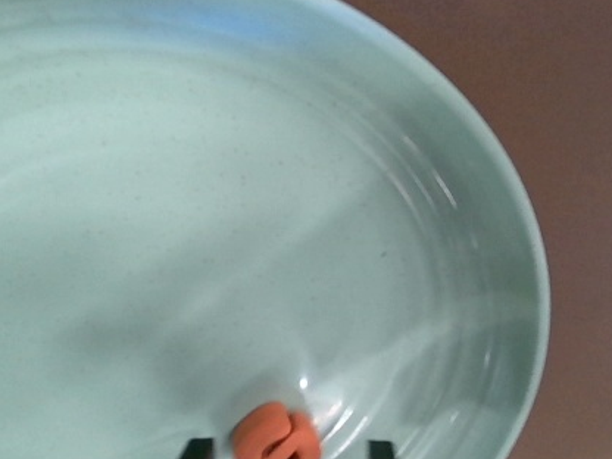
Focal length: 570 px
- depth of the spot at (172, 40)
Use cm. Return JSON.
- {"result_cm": 11.0}
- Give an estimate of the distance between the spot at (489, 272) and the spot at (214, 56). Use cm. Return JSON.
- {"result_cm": 7.6}
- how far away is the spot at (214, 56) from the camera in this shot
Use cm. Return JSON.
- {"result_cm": 11.2}
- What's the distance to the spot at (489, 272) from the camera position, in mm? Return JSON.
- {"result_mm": 130}
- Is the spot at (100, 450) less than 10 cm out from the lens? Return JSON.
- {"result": false}
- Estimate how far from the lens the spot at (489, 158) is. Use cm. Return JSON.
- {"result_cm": 11.4}
